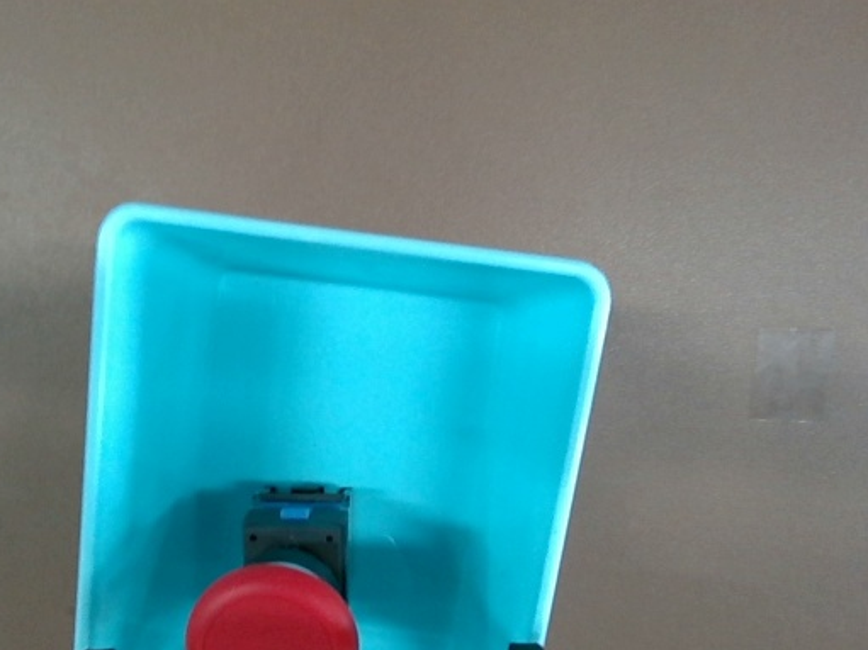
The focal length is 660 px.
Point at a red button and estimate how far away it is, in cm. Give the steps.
Pixel: (272, 633)
Edges: (187, 644), (357, 644)
Size in the image = 357 - 187 = 170 px
Actual size ≈ 3.7 cm
Depth = focal length * actual size / size in the image = 660 * 3.7 / 170 = 14.4 cm
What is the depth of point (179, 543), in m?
0.205
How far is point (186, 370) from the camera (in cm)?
19.2
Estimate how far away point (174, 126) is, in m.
0.200
